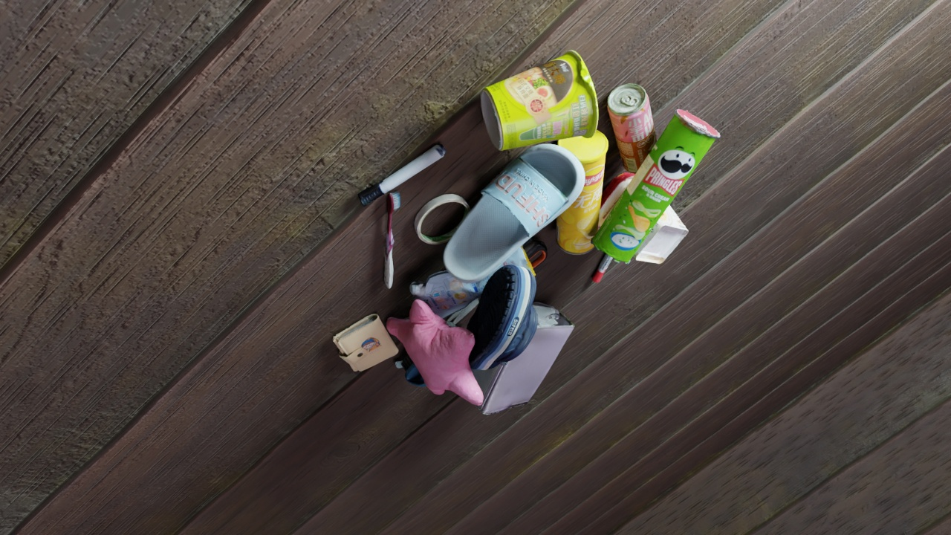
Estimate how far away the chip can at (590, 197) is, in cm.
104.4
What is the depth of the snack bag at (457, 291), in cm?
105.4
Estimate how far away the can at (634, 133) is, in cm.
100.7
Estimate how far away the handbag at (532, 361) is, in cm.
126.6
